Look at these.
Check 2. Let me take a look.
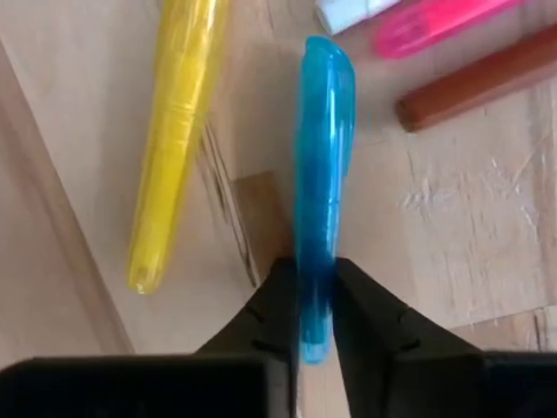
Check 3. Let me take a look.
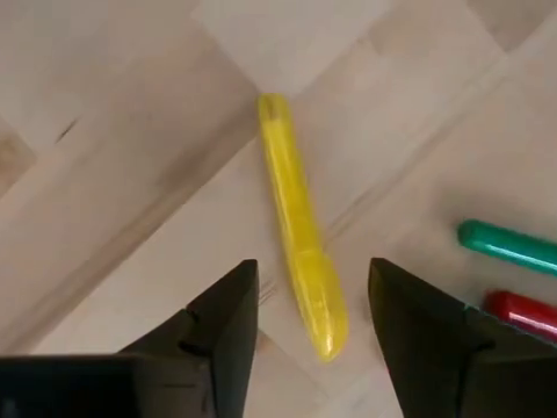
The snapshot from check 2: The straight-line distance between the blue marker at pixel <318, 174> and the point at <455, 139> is 0.030 m.
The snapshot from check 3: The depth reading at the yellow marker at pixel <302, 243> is 0.122 m.
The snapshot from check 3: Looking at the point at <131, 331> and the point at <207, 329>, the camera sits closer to the point at <207, 329>.
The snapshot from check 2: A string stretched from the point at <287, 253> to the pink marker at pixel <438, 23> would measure 0.058 m.
